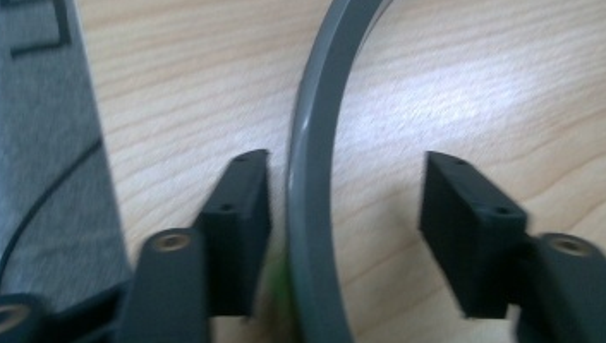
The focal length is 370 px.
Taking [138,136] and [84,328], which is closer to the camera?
[84,328]

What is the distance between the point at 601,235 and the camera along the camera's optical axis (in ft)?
0.386

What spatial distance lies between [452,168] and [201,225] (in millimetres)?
57

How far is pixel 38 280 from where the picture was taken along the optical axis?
69.8 centimetres

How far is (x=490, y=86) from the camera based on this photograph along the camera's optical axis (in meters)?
0.126

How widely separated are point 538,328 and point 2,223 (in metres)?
0.887

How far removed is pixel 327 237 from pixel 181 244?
1.45 inches

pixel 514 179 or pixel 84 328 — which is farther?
pixel 514 179

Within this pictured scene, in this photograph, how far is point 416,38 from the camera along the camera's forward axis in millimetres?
127

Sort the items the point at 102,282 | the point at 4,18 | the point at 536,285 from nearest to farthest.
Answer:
the point at 536,285, the point at 102,282, the point at 4,18

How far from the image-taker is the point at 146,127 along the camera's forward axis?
0.379 ft

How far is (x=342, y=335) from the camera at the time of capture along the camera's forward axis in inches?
3.45

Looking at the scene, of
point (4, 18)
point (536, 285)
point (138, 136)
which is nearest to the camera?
point (536, 285)

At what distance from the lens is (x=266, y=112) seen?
0.390ft

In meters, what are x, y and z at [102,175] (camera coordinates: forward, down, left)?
(0.741, 0.008, 0.394)

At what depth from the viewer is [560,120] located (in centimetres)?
12.5

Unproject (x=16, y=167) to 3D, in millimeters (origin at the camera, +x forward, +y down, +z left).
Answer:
(730, -8, 553)

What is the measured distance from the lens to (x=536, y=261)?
65 mm

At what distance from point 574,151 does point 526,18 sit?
0.051 meters

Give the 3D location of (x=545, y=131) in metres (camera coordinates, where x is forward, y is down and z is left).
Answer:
(0.124, -0.014, -0.083)

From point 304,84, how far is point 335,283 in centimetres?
5.1

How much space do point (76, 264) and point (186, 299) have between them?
783 millimetres

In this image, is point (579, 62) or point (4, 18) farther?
point (4, 18)
